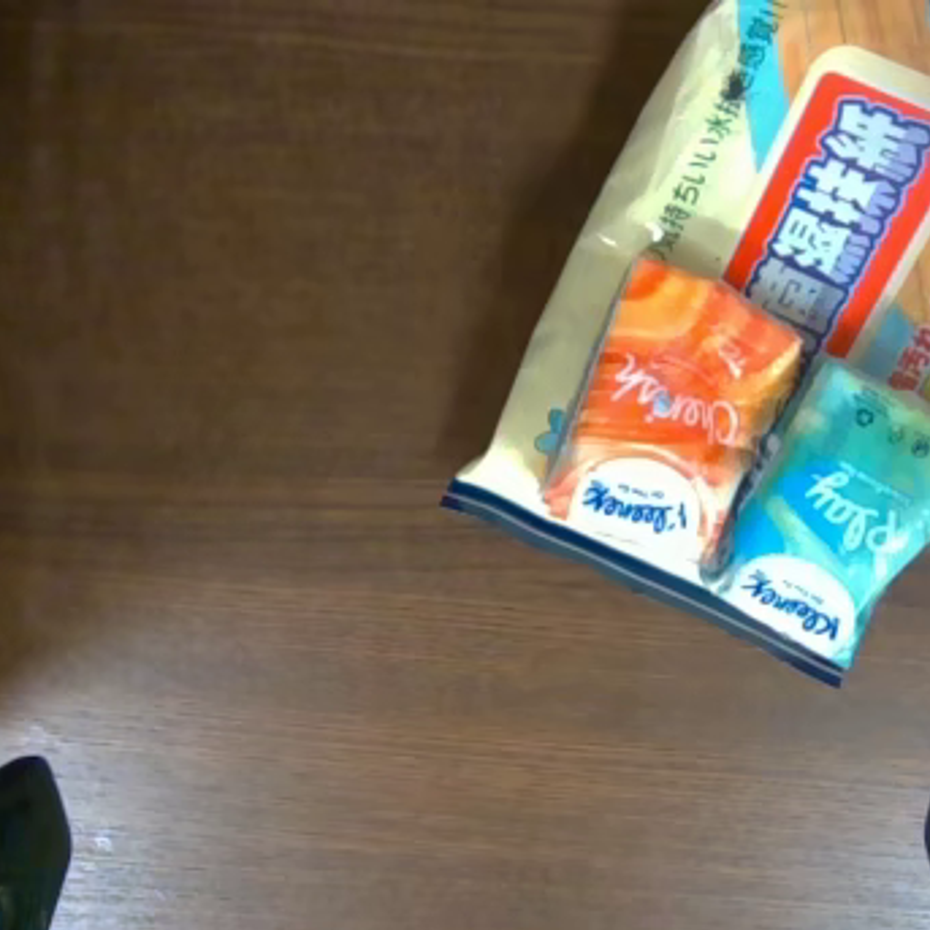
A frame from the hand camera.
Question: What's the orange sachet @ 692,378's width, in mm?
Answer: Looks like 50 millimeters.

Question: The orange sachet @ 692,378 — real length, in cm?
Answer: I'd guess 7.4 centimeters.

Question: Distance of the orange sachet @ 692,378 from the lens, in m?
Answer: 0.241 meters.

